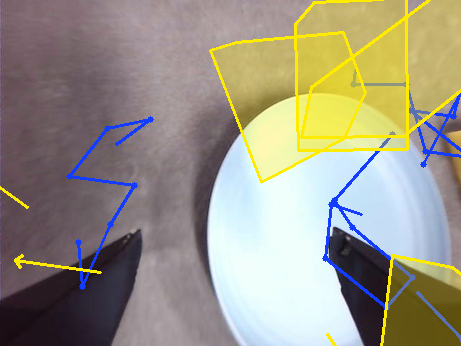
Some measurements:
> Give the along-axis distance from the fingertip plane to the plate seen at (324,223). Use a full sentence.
Looking down the gripper's axis, the fingertips are behind the plate seen at (324,223) by 107 millimetres.
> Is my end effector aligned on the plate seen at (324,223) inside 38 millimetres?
no
